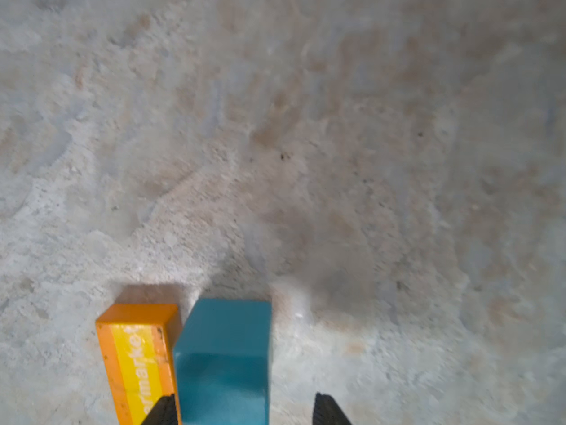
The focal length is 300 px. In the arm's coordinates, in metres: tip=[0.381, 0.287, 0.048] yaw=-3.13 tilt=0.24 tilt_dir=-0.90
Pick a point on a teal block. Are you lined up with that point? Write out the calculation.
Teal block: at (221, 351)
Where the gripper would land: (240, 409)
Gap right in the picture ≈ -0.007 m
Gap up in the picture ≈ 0.019 m
Picture right, in the arm's axes = (cos(yaw), sin(yaw)) = (cos(-3.13), sin(-3.13)) = (-1.000, -0.012)
Picture up, in the arm's axes = (-sin(yaw), cos(yaw)) = (0.012, -1.000)
Move = gap right · picture right + gap up · picture up = -0.007 · (-1.000, -0.012) + 0.019 · (0.012, -1.000) = (0.007, -0.019) m
New position = tip + move = (0.381, 0.287) + (0.007, -0.019) = (0.388, 0.268) m
Distance to move = √(0.007² + (-0.019)²) = 0.02025 m
Lined up (within 0.02 m)? 0.02025 ≥ 0.02, so no
